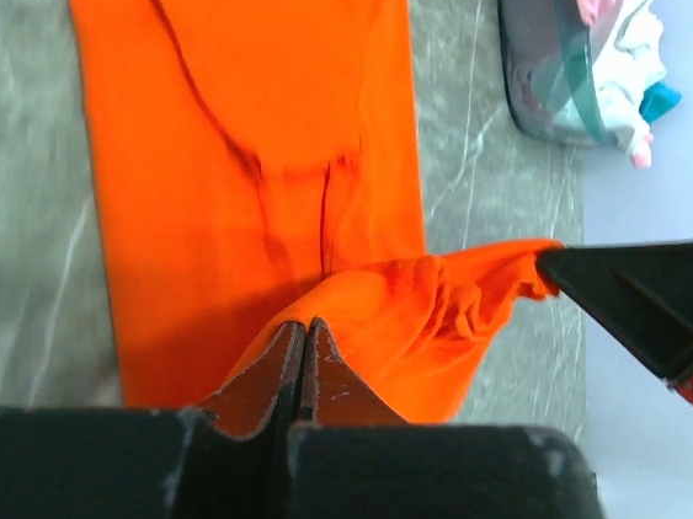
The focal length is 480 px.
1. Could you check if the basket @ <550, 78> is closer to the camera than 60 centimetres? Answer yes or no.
Yes.
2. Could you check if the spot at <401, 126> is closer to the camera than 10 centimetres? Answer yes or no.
No.
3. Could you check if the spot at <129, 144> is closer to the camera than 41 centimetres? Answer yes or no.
Yes.
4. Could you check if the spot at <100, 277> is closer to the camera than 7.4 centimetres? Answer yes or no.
No.
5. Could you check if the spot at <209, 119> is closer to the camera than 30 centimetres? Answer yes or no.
Yes.
